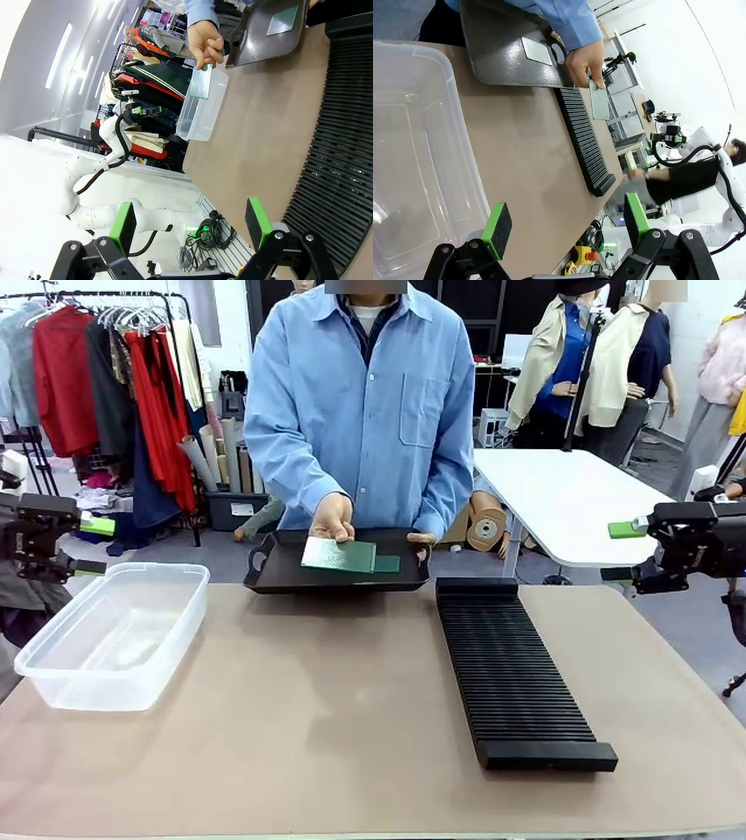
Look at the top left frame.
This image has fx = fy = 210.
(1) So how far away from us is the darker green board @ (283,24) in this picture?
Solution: 45.7 centimetres
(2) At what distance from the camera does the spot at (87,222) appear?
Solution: 81.6 centimetres
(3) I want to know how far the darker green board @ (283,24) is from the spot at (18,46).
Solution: 239.5 centimetres
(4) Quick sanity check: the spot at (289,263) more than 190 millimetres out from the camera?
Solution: no
